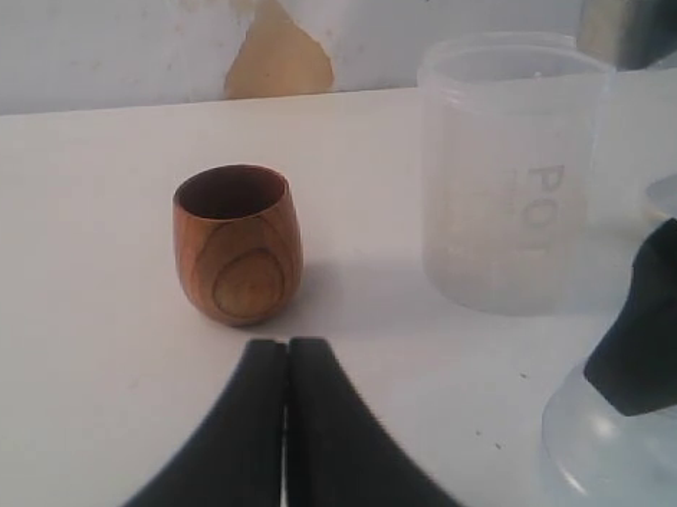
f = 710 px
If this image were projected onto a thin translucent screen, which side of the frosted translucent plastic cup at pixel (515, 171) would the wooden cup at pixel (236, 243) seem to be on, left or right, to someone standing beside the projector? left
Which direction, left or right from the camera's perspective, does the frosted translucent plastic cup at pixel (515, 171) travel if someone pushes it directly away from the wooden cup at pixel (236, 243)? right
